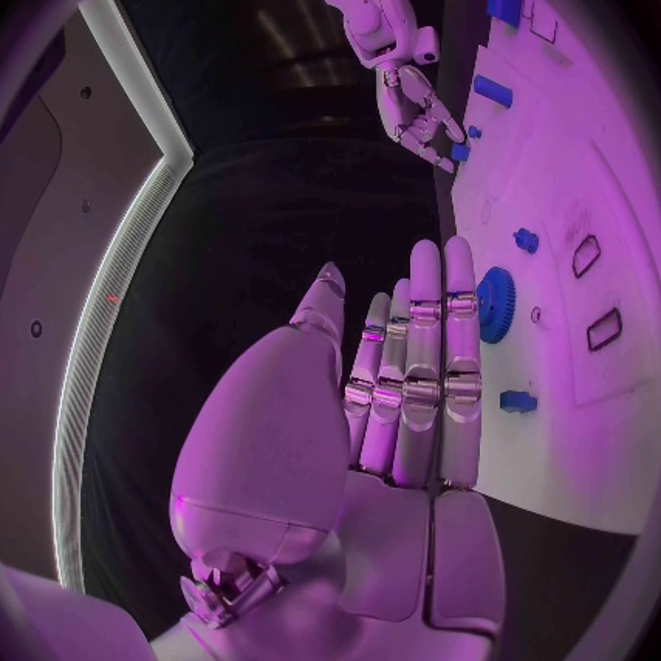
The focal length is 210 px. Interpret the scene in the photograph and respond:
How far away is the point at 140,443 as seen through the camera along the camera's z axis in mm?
624

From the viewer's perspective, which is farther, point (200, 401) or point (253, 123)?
point (253, 123)

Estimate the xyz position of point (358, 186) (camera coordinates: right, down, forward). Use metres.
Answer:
(0.114, -0.460, 0.769)

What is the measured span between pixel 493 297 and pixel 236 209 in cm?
96.1

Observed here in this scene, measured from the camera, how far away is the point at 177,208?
35.81 inches

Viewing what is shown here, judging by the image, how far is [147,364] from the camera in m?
0.706

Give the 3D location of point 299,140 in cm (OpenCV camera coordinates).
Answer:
(-14.2, -76.1, 88.5)

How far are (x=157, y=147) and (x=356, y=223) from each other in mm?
1216

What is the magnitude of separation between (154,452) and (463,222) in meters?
1.122

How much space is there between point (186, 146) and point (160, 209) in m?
0.372

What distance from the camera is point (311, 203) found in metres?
0.773

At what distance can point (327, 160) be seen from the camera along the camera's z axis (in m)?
0.824

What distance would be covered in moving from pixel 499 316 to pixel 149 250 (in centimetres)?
139.7

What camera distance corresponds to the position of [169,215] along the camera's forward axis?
905 mm

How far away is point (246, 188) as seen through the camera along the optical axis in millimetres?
848

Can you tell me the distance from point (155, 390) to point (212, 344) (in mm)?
341

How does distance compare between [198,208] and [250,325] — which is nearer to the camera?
[250,325]

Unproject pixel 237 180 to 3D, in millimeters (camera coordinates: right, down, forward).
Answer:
(-442, -594, 872)

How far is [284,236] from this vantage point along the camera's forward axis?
753 millimetres

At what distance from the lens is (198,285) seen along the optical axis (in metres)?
0.758
